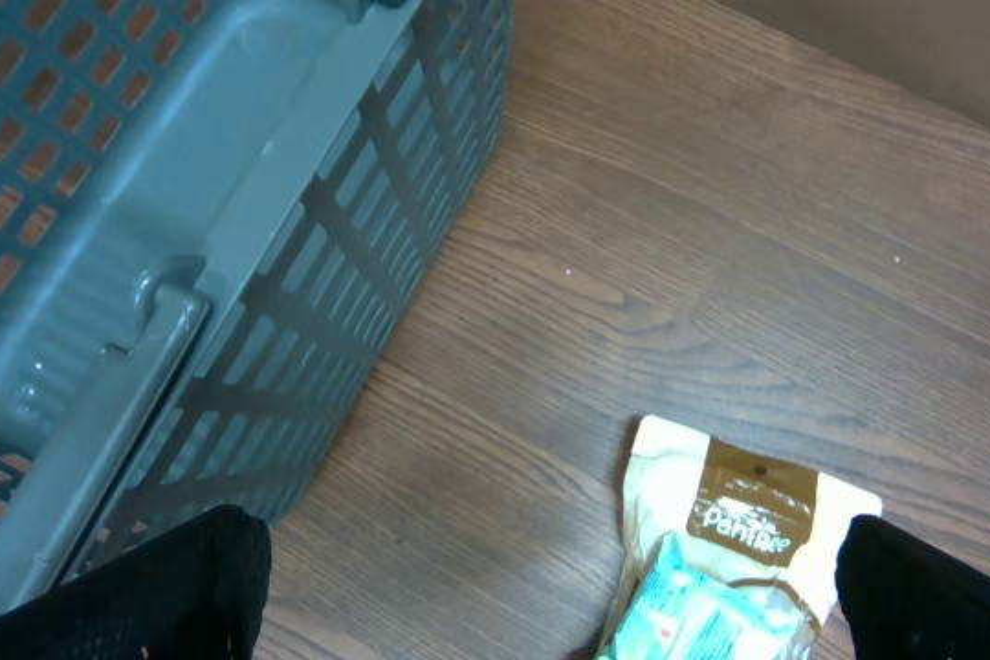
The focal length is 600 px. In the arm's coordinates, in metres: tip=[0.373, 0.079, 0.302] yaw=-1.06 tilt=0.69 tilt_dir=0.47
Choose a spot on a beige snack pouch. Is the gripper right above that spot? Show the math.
Beige snack pouch: pixel (754, 514)
Where the gripper would land: (529, 488)
Gap right in the picture ≈ 0.135 m
Gap up in the picture ≈ -0.014 m
Picture right, in the arm's axes = (cos(yaw), sin(yaw)) = (cos(-1.06), sin(-1.06)) = (0.489, -0.872)
Picture up, in the arm's axes = (-sin(yaw), cos(yaw)) = (0.872, 0.489)
Move = gap right × picture right + gap up × picture up = 0.135 × (0.489, -0.872) + (-0.014) × (0.872, 0.489) = (0.054, -0.125) m
Target = tip + move = (0.373, 0.079) + (0.054, -0.125) = (0.427, -0.046) m
Length of the move = √(0.054² + (-0.125)²) = 0.136 m
Lined up (within 0.02 m)? 0.136 ≥ 0.02, so no
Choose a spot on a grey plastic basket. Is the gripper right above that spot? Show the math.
Grey plastic basket: pixel (224, 153)
Where the gripper would land: (529, 488)
Gap right in the picture ≈ -0.224 m
Gap up in the picture ≈ 0.232 m
Picture right, in the arm's axes = (cos(yaw), sin(yaw)) = (cos(-1.06), sin(-1.06)) = (0.489, -0.872)
Picture up, in the arm's axes = (-sin(yaw), cos(yaw)) = (0.872, 0.489)
Move = gap right × picture right + gap up × picture up = -0.224 × (0.489, -0.872) + 0.232 × (0.872, 0.489) = (0.093, 0.309) m
Target = tip + move = (0.373, 0.079) + (0.093, 0.309) = (0.466, 0.388) m
Length of the move = √(0.093² + 0.309²) = 0.323 m
Lined up (within 0.02 m)? 0.323 ≥ 0.02, so no
